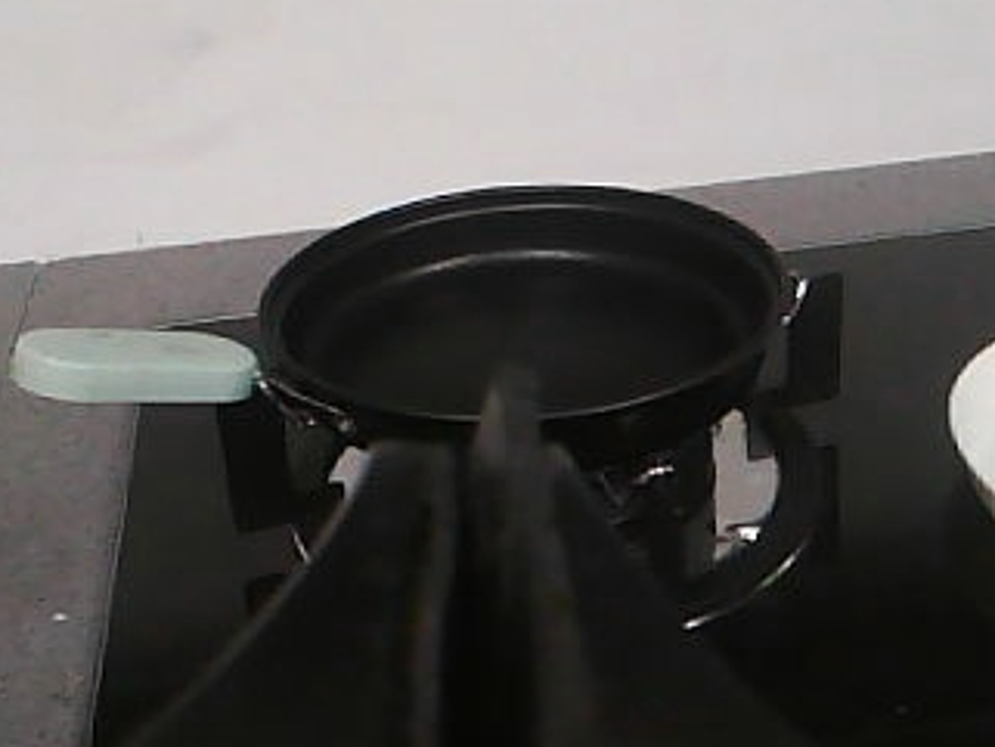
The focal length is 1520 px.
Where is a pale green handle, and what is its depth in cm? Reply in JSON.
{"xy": [91, 367], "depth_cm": 38.7}
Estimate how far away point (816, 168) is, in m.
0.803
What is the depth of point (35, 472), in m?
0.573
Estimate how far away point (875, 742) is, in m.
0.409
